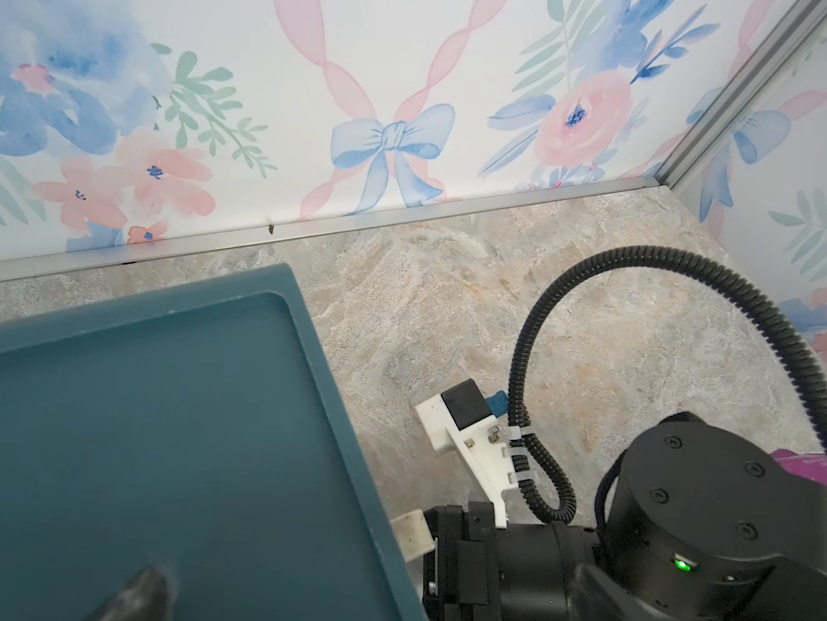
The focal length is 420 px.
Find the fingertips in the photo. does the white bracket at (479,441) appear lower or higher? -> The white bracket at (479,441) is higher in the photo.
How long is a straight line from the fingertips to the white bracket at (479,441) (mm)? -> Looks like 185 mm.
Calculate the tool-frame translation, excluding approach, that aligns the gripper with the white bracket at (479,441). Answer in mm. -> The gripper should go 68 mm to the right and 84 mm down.
